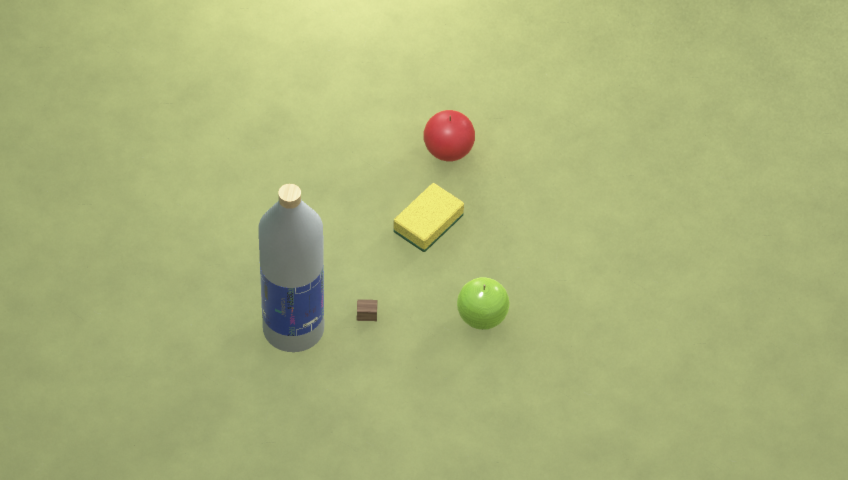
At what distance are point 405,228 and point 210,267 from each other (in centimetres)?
28.9

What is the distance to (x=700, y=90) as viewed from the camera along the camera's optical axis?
405.2cm

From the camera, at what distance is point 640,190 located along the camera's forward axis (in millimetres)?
3931

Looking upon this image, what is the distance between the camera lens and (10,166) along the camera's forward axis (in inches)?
154.75

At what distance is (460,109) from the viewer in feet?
13.182

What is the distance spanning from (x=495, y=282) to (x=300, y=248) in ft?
1.092

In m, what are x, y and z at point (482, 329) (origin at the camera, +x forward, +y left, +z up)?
(3.751, -0.083, -0.127)

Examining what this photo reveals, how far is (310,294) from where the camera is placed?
3643 millimetres

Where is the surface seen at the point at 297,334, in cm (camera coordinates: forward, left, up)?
(370.6, 17.8, -13.3)

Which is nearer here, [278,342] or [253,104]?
[278,342]

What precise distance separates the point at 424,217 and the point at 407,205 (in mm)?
60

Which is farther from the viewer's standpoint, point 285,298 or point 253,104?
point 253,104

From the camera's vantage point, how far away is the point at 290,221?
3534 millimetres

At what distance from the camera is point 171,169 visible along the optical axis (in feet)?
12.908

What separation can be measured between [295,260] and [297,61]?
1.924 feet

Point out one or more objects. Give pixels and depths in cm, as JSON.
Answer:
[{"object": "bottle", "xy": [291, 273], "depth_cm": 358.9}, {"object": "sponge", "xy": [428, 217], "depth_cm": 385.3}]

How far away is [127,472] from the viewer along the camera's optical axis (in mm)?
3613
